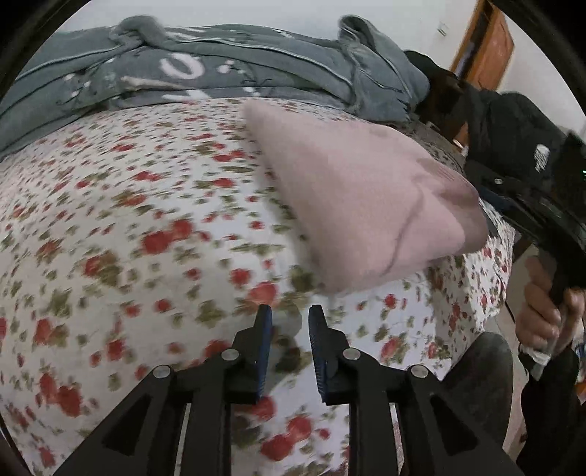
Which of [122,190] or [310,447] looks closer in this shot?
[310,447]

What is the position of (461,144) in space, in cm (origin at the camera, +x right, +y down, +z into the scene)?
(65.0, -41.6, 58.8)

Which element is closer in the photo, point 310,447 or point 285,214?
point 310,447

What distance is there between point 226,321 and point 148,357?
0.052 meters

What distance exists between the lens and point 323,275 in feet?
0.522

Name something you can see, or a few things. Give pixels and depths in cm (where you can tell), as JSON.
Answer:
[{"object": "black jacket", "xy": [520, 131]}, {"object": "floral bedsheet", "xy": [128, 227], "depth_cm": 13.9}]

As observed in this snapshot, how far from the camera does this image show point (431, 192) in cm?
16.4

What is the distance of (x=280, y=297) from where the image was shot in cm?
14.2

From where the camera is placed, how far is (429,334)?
0.612 ft

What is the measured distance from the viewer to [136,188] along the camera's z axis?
0.558 ft

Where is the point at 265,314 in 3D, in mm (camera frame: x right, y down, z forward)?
(-11, 28, 105)

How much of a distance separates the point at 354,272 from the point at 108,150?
0.332 metres

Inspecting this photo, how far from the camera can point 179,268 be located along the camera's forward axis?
131mm

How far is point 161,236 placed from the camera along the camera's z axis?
5.56 inches

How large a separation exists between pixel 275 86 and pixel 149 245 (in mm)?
493

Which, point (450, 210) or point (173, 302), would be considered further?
point (450, 210)

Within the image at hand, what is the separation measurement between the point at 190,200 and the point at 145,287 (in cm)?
8.5

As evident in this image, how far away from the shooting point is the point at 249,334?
3.55 inches
